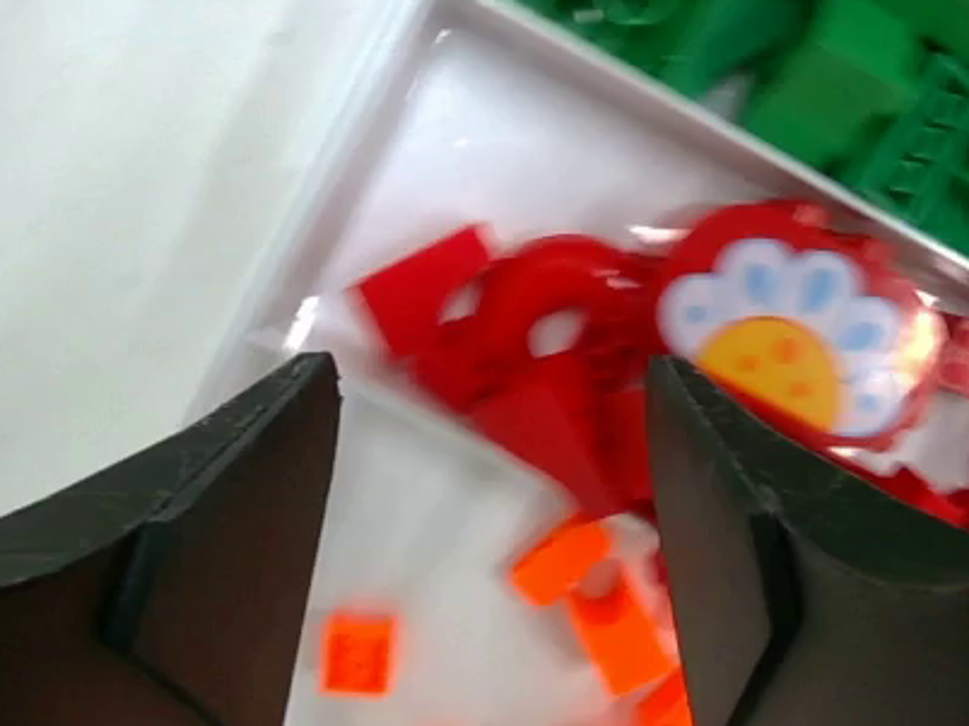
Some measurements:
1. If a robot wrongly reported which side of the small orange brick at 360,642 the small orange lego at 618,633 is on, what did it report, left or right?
left
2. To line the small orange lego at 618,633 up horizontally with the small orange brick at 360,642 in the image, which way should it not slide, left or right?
right
